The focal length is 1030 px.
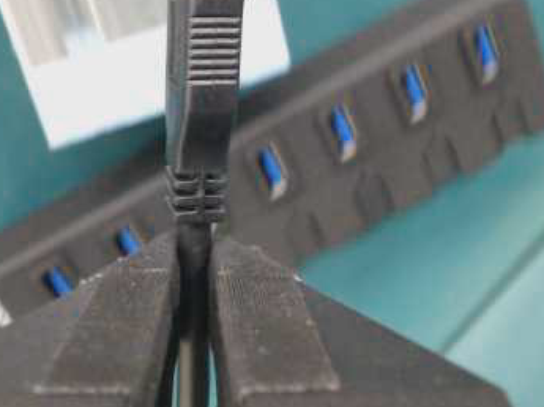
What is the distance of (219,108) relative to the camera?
5.83 inches

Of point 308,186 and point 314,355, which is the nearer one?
point 314,355

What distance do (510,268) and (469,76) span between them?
78 millimetres

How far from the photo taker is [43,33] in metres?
0.23

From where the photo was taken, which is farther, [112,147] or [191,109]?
[112,147]

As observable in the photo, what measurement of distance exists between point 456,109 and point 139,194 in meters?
0.09

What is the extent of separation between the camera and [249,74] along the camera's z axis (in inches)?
9.49

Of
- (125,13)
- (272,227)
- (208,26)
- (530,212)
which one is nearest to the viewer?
(208,26)

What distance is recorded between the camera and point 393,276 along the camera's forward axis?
0.31 metres

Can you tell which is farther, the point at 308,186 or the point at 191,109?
the point at 308,186

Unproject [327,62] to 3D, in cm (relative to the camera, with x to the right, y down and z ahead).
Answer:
(1.4, -3.7, 27.0)

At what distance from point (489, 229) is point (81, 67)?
14.3cm

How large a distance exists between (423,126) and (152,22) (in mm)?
79

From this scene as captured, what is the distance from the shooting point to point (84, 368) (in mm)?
90

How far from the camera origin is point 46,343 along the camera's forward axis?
9.8cm

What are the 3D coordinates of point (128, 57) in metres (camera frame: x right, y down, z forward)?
(-0.033, -0.034, 0.236)

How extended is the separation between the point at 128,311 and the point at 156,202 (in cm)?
14.4

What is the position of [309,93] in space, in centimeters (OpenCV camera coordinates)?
(0.9, -2.8, 26.1)

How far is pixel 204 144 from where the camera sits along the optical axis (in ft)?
0.49

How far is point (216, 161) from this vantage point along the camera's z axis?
152 mm

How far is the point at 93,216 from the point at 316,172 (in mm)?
58

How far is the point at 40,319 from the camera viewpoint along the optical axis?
106 mm

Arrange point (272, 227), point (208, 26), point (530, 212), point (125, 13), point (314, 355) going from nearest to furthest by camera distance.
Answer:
point (314, 355)
point (208, 26)
point (125, 13)
point (272, 227)
point (530, 212)
